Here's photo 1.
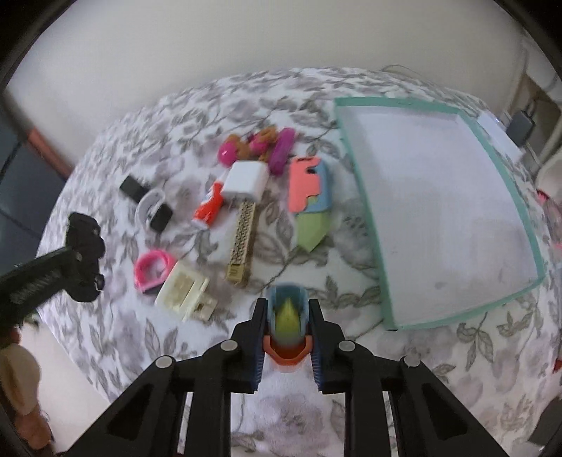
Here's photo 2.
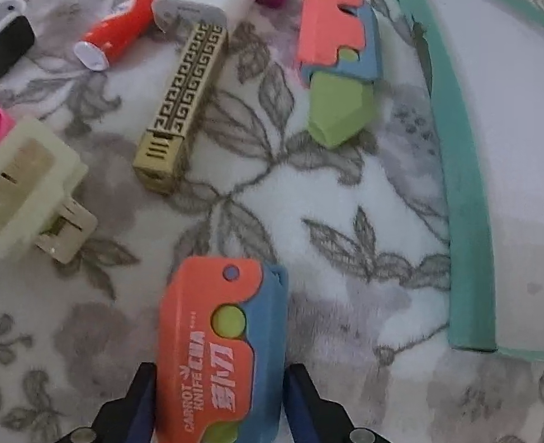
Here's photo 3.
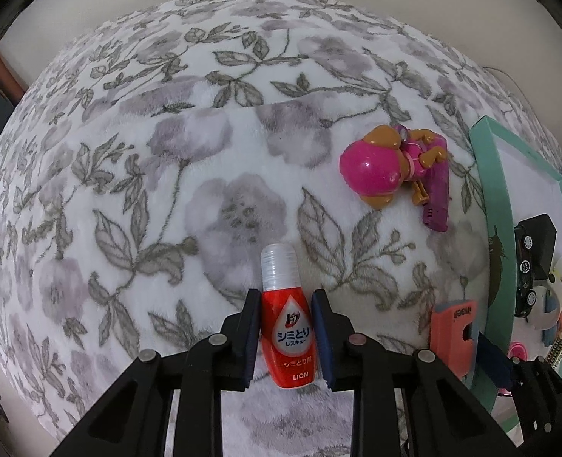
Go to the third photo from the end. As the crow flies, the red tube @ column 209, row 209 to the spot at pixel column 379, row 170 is 19.4 cm.
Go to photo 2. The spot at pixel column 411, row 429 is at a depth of 11.6 cm.
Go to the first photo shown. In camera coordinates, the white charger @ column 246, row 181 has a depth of 21.4 cm.
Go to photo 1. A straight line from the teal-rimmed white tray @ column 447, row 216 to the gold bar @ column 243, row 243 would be 21.6 cm long.
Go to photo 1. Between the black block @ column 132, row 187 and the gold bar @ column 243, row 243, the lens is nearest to the gold bar.
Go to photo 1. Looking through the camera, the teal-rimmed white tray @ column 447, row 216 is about 18.3 cm away.
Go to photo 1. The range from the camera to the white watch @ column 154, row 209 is 22.0 cm.
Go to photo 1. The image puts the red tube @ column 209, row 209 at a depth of 21.8 cm.
